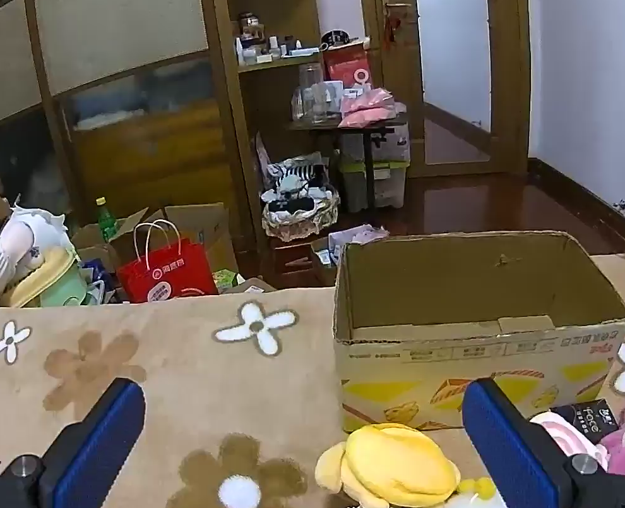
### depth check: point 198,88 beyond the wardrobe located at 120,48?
Yes

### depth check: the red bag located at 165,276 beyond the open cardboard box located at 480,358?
Yes

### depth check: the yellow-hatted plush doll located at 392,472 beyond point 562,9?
No

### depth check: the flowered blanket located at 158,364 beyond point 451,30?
No

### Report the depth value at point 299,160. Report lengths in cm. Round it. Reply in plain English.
The camera sees point 299,160 at a depth of 145 cm.

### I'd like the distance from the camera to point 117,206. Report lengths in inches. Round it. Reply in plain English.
The distance between the lens and point 117,206 is 57 in.

